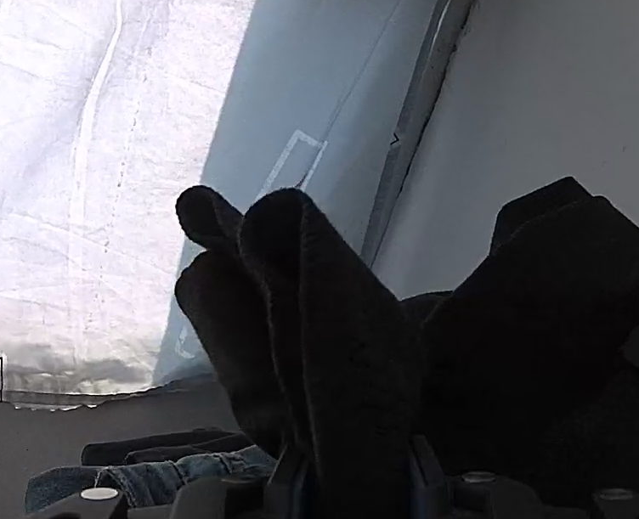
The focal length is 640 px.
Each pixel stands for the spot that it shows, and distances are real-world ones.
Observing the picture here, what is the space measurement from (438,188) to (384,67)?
118 millimetres

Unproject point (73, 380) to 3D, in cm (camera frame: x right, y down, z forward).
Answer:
(-20.9, 9.9, 50.5)

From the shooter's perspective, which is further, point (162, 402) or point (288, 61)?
point (162, 402)

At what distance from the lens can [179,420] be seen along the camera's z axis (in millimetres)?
528

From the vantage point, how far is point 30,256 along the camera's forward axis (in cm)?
46.3

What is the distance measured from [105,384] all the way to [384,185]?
0.302m

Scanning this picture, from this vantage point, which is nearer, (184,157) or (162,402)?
(184,157)

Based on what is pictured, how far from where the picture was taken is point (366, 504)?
4.44 inches

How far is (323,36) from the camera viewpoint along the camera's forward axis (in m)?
0.474

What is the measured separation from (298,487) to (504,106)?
44.8cm

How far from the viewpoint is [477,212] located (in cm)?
51.6

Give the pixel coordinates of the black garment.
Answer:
(328,330)

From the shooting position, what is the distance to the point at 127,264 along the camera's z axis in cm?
49.6

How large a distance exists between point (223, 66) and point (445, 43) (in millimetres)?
202

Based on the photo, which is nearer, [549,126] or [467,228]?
[549,126]

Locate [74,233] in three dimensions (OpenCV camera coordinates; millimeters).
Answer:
(-190, -22, 469)

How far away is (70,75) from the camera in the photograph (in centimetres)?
40.5

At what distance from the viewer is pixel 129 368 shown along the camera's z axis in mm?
529
